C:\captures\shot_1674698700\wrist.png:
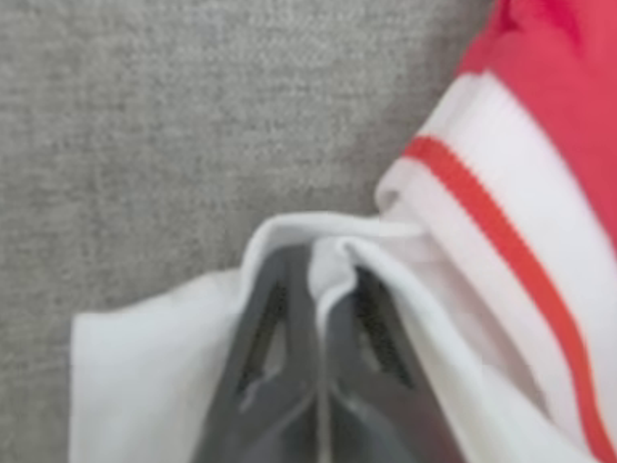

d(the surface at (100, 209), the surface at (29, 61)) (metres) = 0.019
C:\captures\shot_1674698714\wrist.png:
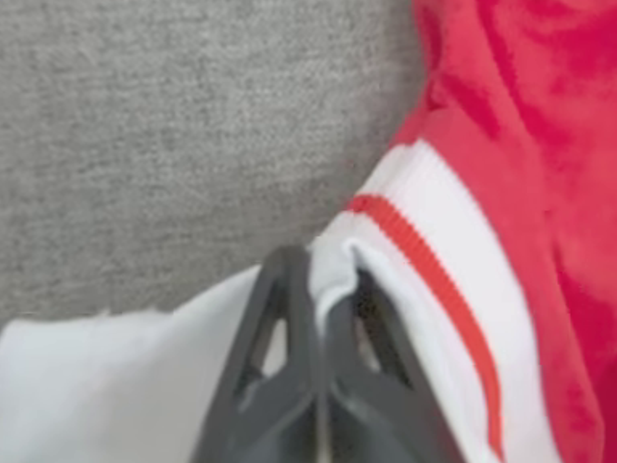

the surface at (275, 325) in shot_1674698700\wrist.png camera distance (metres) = 0.089
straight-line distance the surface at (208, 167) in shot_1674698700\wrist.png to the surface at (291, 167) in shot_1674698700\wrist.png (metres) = 0.010
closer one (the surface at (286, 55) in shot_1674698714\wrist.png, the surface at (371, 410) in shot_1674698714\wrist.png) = surface at (371, 410) in shot_1674698714\wrist.png
